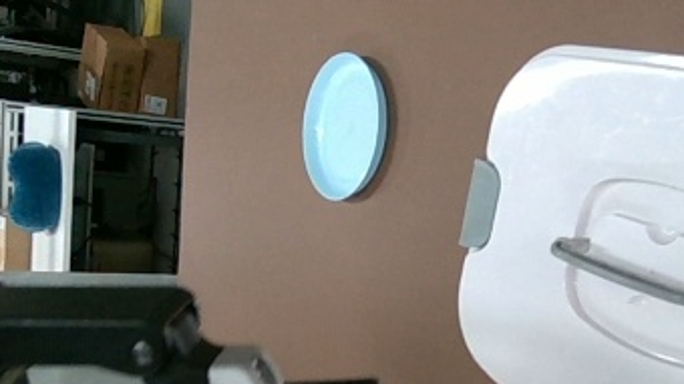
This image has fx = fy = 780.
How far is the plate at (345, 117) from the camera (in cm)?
99.5
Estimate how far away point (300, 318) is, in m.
1.123
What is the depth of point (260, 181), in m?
1.228
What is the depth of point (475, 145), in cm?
81.5
